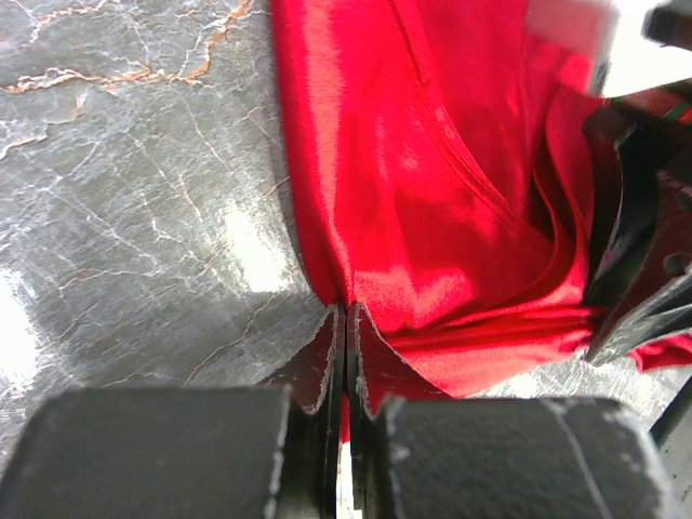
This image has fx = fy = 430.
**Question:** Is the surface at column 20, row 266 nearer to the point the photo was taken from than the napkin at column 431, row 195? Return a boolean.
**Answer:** true

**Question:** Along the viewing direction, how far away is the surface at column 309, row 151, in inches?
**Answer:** 5.5 in

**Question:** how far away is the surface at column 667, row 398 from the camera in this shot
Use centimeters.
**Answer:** 31.2 cm

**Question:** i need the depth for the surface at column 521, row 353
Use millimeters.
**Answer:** 189 mm

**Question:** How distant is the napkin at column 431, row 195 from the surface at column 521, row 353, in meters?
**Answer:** 0.083 m

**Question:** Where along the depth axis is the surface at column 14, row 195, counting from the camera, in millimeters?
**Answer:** 103 mm

